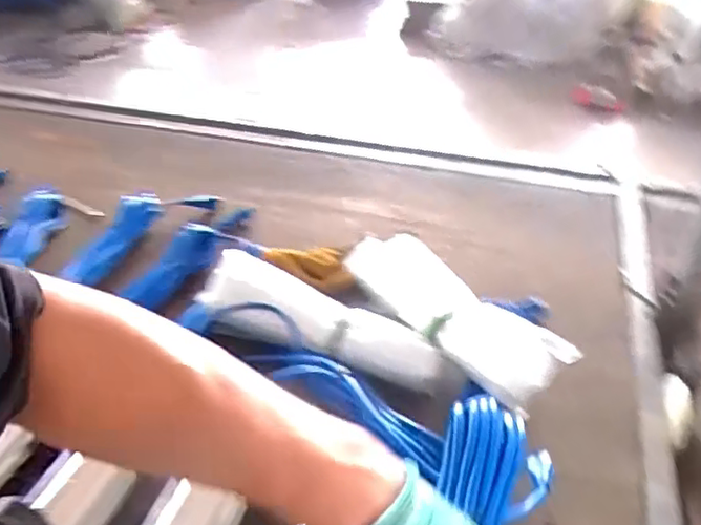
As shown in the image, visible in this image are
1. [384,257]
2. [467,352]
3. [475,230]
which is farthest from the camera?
[475,230]

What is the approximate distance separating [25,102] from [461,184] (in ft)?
3.312

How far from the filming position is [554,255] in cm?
112.1

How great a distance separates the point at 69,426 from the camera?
0.393 m

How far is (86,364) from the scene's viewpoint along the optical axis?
1.232 ft

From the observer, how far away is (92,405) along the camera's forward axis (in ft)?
1.260

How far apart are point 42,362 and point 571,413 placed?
0.672 m

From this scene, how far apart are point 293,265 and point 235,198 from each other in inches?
10.93

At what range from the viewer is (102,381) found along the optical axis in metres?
0.378

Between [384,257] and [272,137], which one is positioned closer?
[384,257]

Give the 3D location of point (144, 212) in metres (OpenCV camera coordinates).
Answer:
(-0.344, -0.083, 1.126)

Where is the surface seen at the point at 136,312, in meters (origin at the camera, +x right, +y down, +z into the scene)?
(-0.126, 0.029, 0.399)

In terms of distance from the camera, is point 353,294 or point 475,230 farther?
point 475,230

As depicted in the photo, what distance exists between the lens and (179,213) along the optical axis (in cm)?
114.1

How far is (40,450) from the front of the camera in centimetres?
74.8

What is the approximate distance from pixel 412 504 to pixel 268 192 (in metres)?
0.918

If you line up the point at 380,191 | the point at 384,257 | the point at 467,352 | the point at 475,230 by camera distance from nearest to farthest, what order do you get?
the point at 467,352 → the point at 384,257 → the point at 475,230 → the point at 380,191

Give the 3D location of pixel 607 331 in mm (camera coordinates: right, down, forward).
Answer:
(352, 94, 926)

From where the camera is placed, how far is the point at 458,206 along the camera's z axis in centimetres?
127.8

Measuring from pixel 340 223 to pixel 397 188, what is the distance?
6.29 inches

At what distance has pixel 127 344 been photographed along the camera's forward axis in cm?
36.8

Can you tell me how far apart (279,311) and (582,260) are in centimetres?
53.6

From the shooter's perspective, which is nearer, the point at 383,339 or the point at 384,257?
the point at 383,339
